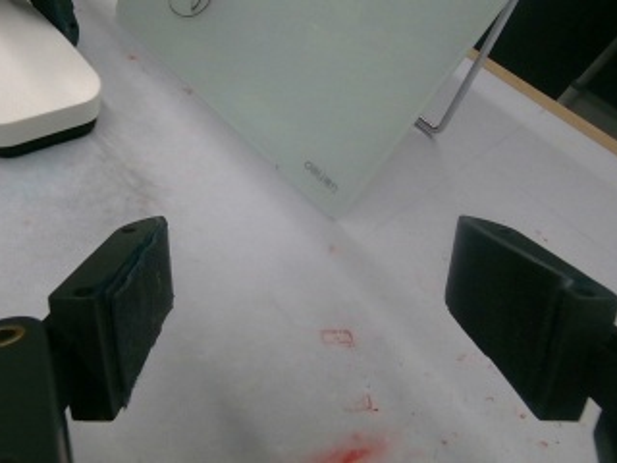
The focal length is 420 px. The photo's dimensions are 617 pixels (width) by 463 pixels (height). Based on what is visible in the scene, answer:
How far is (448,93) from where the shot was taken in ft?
1.140

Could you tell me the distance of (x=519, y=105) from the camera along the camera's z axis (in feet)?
1.270

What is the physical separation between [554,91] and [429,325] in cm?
160.1

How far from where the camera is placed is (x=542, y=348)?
78 mm

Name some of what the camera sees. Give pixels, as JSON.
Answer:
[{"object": "wire stand", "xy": [465, 87]}]

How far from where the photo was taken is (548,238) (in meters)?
0.267

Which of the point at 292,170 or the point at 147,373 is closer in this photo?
the point at 147,373

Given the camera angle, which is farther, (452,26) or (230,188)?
(230,188)

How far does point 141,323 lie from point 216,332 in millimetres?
76

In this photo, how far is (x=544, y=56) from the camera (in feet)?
4.813

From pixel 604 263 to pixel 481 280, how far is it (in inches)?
8.89

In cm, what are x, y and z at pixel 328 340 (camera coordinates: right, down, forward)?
(0.8, 4.3, 16.8)

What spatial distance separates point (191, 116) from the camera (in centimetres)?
22.9

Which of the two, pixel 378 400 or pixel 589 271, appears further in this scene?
pixel 589 271

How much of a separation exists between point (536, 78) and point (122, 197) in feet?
5.471

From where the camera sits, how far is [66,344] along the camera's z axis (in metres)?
0.066

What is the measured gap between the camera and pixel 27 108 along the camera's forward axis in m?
0.165

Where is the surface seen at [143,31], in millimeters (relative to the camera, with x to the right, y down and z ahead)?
(-105, -127, 258)
